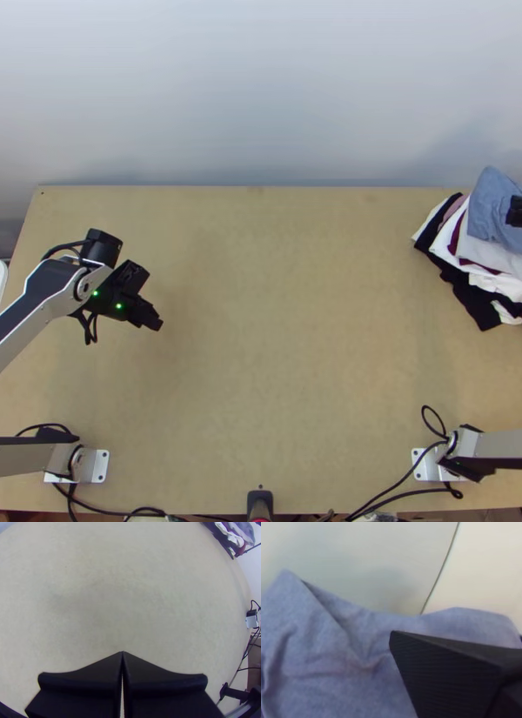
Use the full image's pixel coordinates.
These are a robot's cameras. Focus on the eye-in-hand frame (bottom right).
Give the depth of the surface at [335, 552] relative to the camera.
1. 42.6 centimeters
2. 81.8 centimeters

1

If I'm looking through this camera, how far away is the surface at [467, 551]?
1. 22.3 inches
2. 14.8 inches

1

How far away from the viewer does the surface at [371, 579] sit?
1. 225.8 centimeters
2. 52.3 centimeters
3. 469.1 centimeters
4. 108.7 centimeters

2

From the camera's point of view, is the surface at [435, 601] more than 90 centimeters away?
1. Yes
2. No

2

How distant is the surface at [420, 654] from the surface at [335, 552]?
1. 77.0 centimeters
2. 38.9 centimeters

2

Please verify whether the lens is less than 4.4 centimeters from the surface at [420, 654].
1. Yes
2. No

2

